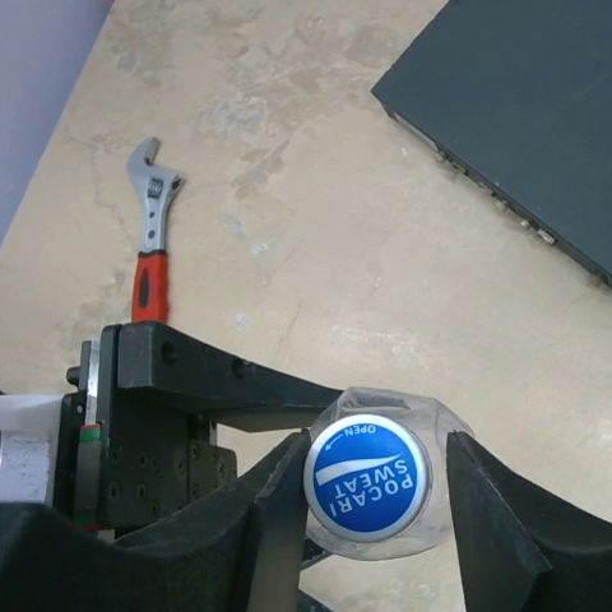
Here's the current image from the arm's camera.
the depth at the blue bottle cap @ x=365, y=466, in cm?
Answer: 12.5cm
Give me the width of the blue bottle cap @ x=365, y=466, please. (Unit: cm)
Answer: 2.8cm
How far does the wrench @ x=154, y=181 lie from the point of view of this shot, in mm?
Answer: 563mm
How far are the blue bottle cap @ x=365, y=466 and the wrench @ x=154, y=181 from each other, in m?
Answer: 0.524m
